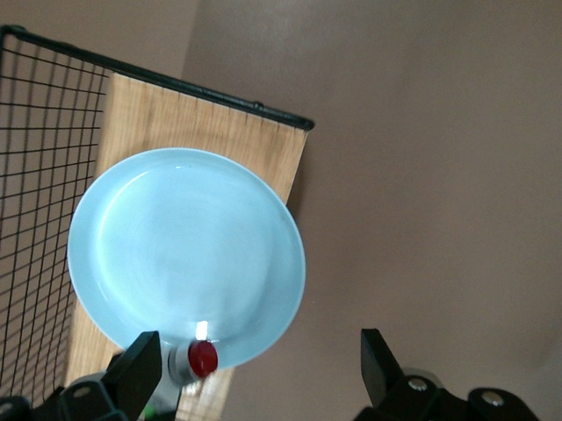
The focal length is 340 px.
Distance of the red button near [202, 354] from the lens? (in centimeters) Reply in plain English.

In camera coordinates, the red button near [202, 354] has a depth of 24 centimeters.

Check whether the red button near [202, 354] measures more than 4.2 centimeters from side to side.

No

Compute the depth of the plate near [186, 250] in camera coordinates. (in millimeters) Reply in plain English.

Along the camera's viewing axis, the plate near [186, 250] is 260 millimeters out.

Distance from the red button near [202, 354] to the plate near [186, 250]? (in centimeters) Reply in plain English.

Between the plate near [186, 250] and the red button near [202, 354], the distance is 8 centimeters.

